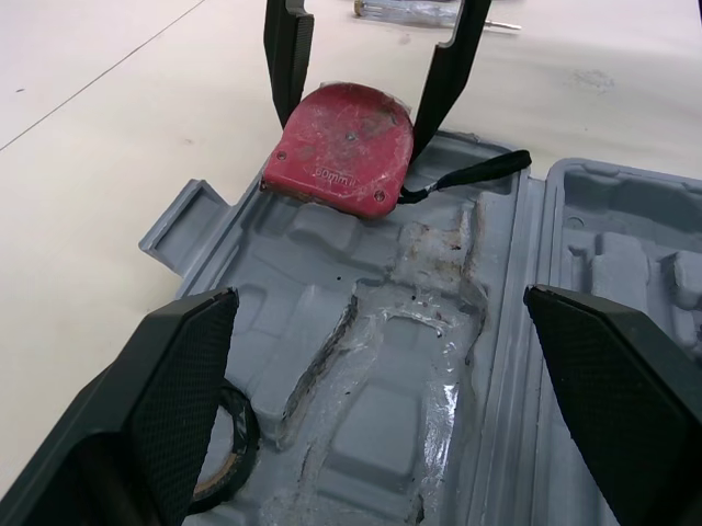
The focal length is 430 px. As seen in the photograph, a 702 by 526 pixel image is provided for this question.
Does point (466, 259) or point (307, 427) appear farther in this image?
point (466, 259)

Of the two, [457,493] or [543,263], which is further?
[543,263]

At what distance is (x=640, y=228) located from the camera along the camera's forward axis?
0.186 meters

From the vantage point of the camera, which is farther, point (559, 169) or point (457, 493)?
point (559, 169)

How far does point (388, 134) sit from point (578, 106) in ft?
0.509

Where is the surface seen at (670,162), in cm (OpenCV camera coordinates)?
(17.4, -5.7, 22.6)

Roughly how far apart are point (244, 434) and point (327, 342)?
0.041 meters

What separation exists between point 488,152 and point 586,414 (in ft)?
0.502

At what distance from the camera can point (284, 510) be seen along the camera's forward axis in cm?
13.0

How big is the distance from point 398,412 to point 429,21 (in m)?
0.325

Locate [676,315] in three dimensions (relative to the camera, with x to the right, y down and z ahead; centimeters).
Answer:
(12.4, 1.8, 15.9)

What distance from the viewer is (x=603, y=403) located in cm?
7.1

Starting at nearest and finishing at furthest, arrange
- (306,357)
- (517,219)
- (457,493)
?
1. (457,493)
2. (306,357)
3. (517,219)

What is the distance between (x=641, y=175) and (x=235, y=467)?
0.200 m

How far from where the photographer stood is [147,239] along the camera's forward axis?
0.164 m

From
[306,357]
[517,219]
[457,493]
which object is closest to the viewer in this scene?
[457,493]

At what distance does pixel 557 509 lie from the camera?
0.122m

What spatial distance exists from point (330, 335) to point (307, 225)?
5.1 cm

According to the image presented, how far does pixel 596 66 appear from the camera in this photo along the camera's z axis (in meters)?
0.292

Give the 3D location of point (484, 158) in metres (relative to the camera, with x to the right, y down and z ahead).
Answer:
(0.065, -0.052, 0.204)

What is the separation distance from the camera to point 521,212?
0.599 ft

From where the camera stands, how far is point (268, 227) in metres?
0.196

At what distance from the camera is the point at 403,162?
18.3 cm
